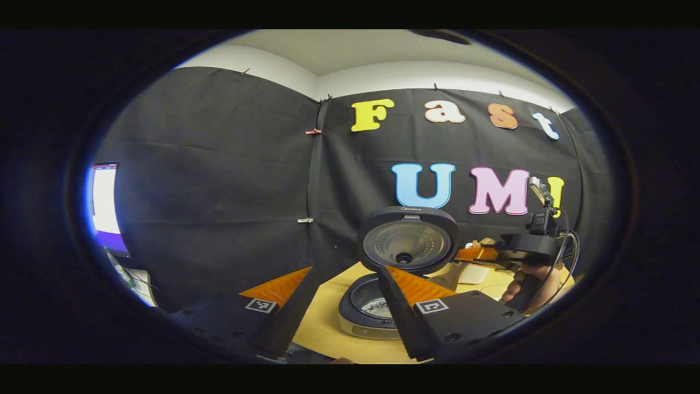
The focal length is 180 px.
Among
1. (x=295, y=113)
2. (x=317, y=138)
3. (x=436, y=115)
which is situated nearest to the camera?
(x=436, y=115)

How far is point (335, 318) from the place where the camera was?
15.97 inches

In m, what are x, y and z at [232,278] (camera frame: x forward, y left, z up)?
(0.716, 0.659, -0.499)

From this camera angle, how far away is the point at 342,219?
46.12 inches

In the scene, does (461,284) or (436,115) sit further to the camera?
(436,115)

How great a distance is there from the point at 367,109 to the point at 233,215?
3.552 feet

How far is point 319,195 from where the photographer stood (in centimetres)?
119.7

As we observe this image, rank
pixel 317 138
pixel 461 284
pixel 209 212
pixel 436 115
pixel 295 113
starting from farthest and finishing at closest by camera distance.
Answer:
pixel 317 138 > pixel 295 113 > pixel 436 115 > pixel 209 212 > pixel 461 284

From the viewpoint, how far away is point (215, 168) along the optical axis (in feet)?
2.145

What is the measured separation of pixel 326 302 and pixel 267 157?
2.872ft

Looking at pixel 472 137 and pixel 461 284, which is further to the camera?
pixel 472 137

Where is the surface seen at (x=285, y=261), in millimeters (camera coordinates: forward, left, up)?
(1043, 430, -472)

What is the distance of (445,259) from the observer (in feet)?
1.234

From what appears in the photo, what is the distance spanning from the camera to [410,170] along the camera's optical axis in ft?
3.017

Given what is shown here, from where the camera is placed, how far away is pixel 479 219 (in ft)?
2.500

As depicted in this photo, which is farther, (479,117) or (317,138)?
(317,138)

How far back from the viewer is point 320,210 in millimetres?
1211

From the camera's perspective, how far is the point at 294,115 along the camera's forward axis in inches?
39.58

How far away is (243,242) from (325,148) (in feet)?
2.821

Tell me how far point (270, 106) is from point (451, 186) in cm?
118.3

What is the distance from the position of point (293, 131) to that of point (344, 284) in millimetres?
1036

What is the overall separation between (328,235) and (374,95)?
115.6 cm

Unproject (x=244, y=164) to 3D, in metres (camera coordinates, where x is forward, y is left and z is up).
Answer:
(0.785, 0.560, 0.207)
